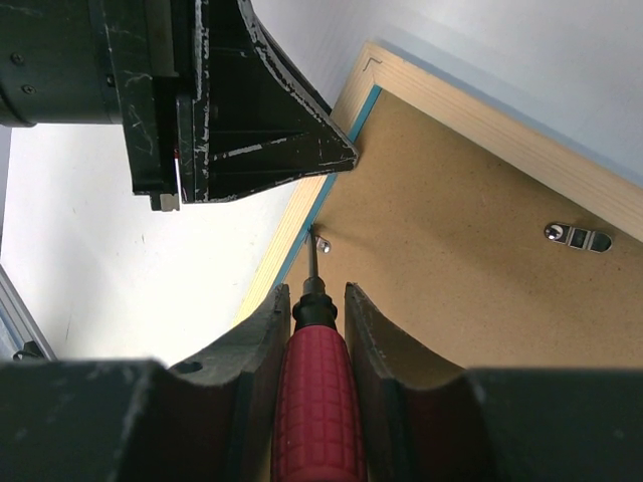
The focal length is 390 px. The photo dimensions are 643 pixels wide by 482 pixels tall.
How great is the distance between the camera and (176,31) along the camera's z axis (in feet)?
0.381

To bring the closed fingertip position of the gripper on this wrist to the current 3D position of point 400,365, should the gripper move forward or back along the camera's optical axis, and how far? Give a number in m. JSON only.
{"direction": "back", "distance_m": 0.074}

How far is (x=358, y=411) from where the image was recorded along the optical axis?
0.095 m

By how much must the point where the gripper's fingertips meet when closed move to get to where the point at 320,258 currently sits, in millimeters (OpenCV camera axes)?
(0, -10, 80)

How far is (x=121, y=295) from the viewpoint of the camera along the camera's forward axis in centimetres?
38.6

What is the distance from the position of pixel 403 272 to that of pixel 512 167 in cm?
7.1

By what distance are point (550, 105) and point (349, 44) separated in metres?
0.106

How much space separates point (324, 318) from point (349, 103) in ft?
0.389

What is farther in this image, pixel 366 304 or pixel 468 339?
pixel 468 339

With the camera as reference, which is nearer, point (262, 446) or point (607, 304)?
point (262, 446)

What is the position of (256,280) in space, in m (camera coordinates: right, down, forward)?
(-0.042, 0.022, 0.251)

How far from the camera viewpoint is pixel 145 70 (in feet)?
0.376

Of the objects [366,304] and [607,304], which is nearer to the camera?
[366,304]

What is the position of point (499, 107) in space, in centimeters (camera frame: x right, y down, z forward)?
(7.8, -6.1, 17.2)

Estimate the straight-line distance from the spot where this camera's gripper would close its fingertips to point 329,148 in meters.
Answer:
0.073

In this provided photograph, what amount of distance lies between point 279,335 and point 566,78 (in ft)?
0.498

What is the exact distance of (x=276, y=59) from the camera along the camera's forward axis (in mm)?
143

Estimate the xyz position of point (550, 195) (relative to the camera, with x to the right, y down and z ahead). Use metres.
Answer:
(0.092, -0.021, 0.157)

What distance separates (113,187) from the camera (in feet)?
1.203

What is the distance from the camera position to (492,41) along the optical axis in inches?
6.67

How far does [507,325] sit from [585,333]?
29mm

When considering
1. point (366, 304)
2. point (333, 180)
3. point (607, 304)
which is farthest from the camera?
point (333, 180)

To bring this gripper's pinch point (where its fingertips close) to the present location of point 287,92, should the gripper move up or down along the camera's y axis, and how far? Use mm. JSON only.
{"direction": "up", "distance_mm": 77}

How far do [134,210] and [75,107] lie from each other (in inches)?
9.45

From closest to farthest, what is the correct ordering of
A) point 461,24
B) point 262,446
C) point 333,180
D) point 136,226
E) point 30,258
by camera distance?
point 262,446 < point 461,24 < point 333,180 < point 136,226 < point 30,258

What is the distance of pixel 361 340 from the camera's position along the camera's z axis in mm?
93

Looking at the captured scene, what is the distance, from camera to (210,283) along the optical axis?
0.303m
